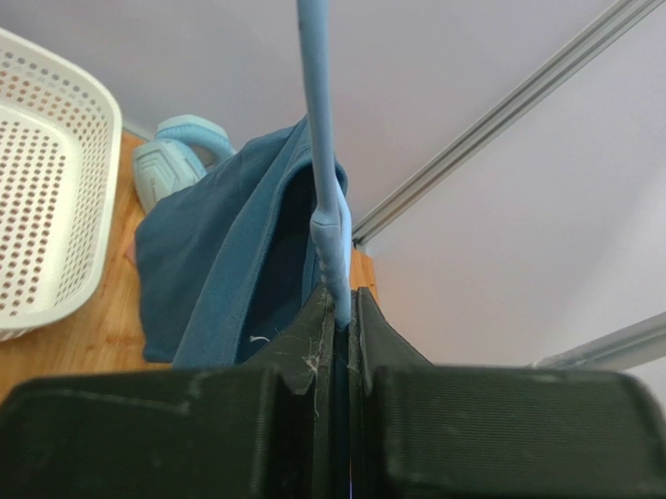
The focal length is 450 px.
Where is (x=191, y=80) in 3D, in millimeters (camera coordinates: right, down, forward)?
(-215, -258, 686)

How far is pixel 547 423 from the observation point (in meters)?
0.031

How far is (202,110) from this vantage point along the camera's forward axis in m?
0.721

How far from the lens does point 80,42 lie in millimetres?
634

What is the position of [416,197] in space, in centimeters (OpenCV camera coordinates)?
(16.3, -10.0, 86.4)

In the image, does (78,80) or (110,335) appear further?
(78,80)

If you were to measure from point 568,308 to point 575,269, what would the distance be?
0.170 feet

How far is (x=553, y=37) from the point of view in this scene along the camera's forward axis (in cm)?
67.3

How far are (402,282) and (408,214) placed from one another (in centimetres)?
14.5

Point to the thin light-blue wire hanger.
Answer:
(319, 125)

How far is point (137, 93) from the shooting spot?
2.271 ft

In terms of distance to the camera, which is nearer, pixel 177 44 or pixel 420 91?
pixel 177 44

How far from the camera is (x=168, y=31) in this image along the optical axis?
2.074 ft

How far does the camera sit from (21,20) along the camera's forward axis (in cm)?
61.0

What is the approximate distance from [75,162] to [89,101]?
78 mm

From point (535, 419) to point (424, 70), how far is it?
29.17 inches

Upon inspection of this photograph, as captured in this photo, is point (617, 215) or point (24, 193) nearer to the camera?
point (24, 193)

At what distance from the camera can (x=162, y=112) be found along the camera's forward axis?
718 mm
